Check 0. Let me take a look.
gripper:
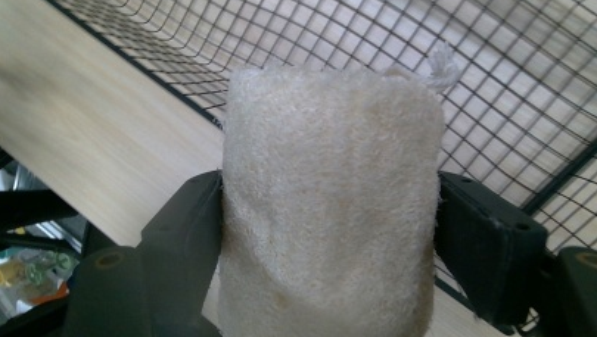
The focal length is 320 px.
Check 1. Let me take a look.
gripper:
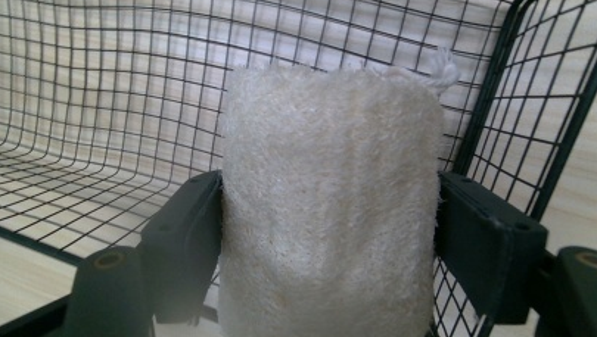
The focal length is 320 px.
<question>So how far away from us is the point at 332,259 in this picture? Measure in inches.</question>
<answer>3.1 in</answer>
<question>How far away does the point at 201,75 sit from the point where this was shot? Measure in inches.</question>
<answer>7.4 in</answer>
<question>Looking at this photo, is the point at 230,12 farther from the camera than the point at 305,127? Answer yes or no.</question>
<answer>yes</answer>
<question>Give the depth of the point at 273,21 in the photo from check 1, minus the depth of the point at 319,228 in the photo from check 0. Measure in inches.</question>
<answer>3.7 in</answer>
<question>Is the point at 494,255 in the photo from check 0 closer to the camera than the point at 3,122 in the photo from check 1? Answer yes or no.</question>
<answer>yes</answer>
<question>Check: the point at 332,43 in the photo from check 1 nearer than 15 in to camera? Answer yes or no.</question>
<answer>yes</answer>
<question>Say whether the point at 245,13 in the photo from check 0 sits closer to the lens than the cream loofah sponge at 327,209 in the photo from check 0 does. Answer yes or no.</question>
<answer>no</answer>
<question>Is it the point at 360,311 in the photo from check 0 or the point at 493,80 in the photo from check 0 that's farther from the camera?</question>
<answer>the point at 493,80 in the photo from check 0</answer>
